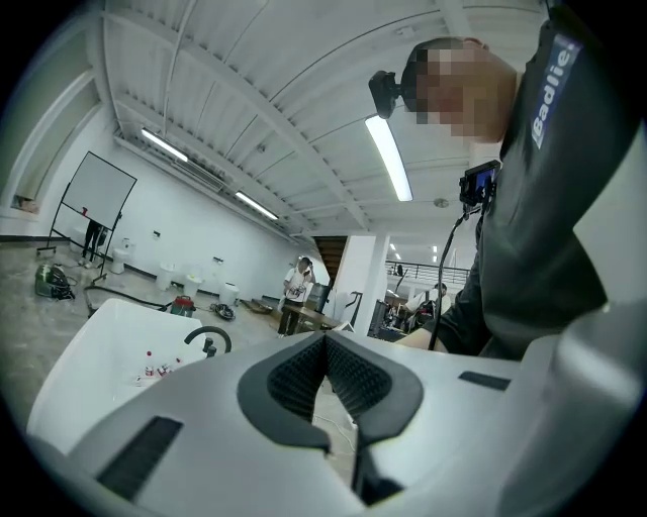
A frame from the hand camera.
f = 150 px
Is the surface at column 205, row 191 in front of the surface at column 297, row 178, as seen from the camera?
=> no
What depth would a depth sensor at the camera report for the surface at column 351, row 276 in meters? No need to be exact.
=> 3.8
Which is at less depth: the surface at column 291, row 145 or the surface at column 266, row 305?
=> surface at column 291, row 145
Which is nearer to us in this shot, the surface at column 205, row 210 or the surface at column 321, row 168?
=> surface at column 321, row 168
